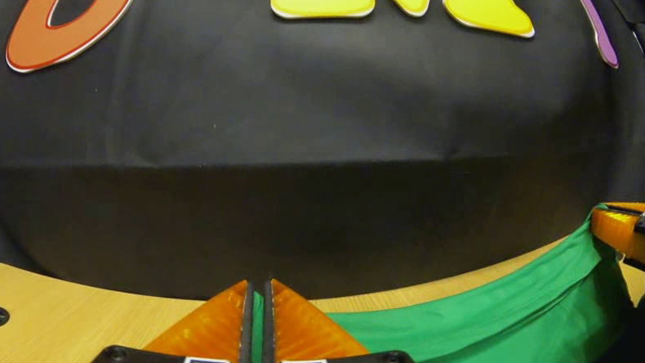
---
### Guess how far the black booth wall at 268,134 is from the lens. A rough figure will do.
17 cm.

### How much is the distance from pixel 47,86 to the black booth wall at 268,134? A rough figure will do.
24 cm.

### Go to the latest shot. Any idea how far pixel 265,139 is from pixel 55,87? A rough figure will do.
22 cm.

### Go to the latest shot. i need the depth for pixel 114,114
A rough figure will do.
15 cm.

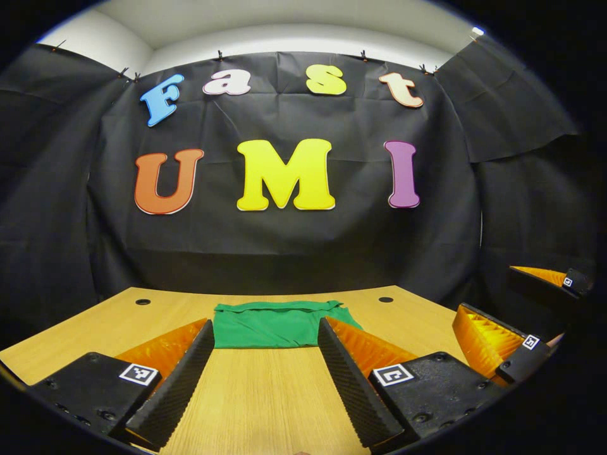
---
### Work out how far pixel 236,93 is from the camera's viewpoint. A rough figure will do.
65 cm.

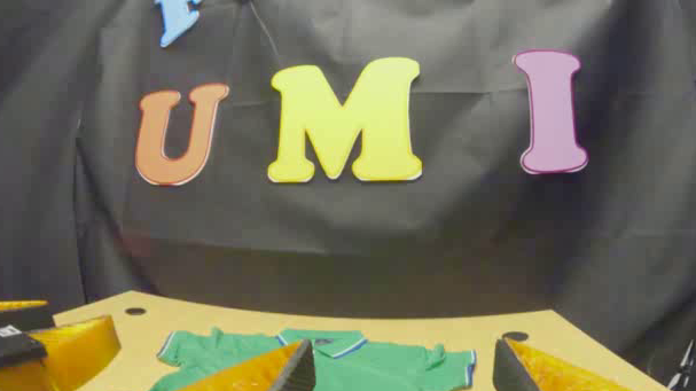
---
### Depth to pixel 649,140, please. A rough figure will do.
62 cm.

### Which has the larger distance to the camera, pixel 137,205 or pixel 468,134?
Pixel 137,205.

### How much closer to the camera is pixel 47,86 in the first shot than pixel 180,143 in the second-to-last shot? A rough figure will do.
48 cm.

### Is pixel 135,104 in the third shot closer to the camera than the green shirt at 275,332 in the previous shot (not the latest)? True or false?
False.

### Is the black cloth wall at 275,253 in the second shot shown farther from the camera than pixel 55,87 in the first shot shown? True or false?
True.

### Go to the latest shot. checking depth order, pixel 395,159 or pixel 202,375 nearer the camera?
Pixel 202,375.

